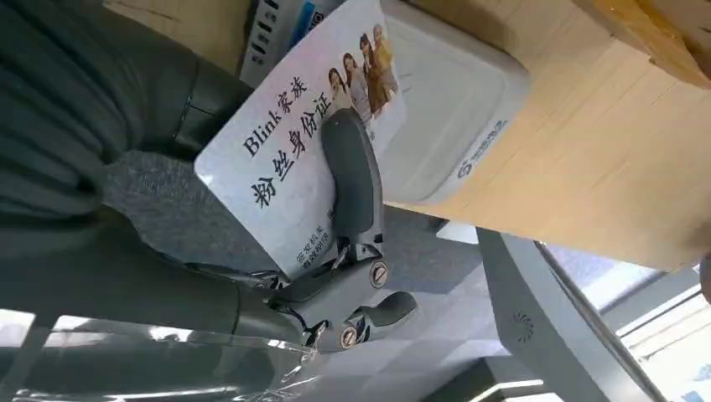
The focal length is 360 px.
Which of the two, the wooden table @ (x=588, y=167) or the white card reader @ (x=452, y=109), is further from the camera?
wooden table
Depth of point (x=598, y=217) from the viewer in cm?
32.3
How much distance separates the camera from point (x=624, y=237) in cm?
36.3
What's the z-distance of point (x=235, y=31) from the camera in cm?
13.6
Which one's nearer, point (x=614, y=73) or point (x=433, y=279)?
point (x=614, y=73)
Point (x=186, y=253) or point (x=220, y=49): which one is farther away from the camera?
point (x=186, y=253)
Q: distance between the white card reader @ (x=452, y=109) and the wooden table @ (x=588, y=167) in cm?
16.9
